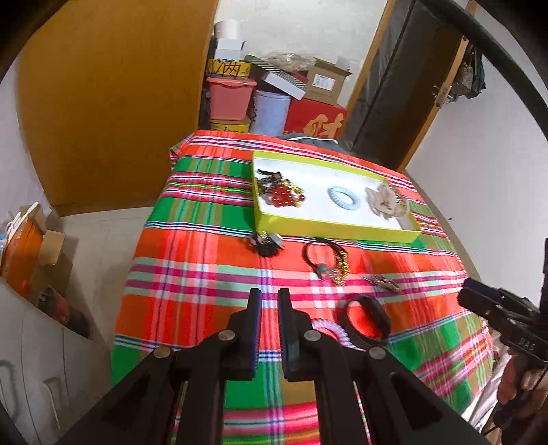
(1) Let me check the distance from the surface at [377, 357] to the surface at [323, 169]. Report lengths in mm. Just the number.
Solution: 346
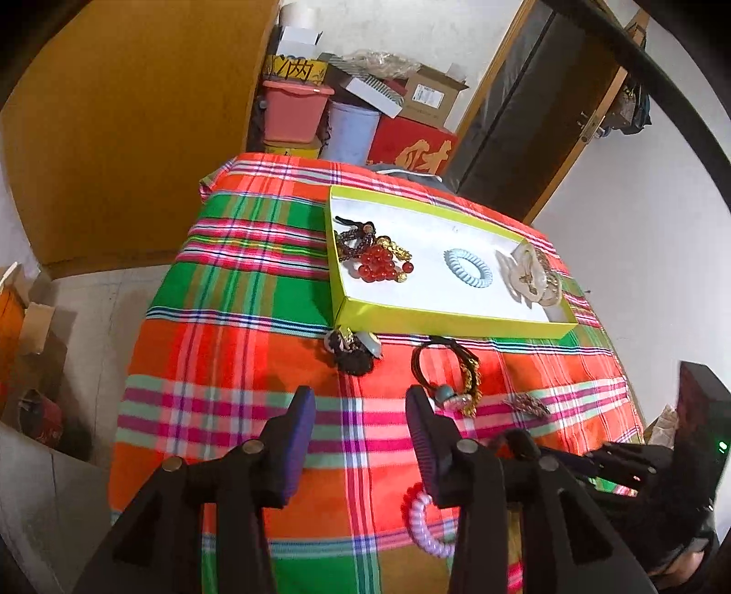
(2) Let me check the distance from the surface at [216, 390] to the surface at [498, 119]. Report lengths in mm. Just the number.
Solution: 1997
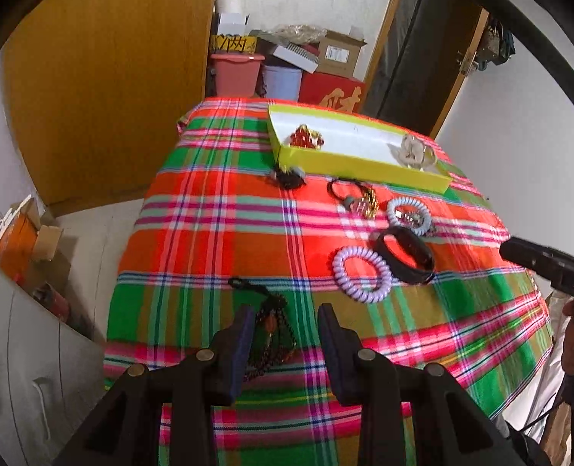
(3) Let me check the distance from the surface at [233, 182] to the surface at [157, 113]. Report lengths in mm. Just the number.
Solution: 629
